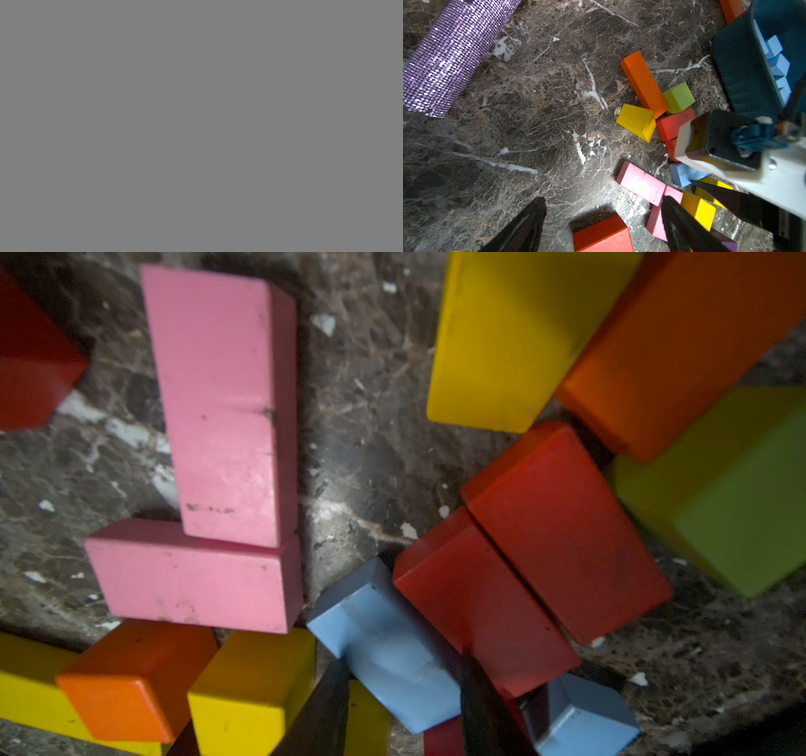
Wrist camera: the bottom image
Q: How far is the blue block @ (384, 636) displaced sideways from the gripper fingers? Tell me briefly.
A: My estimate is 0.5 cm to the left.
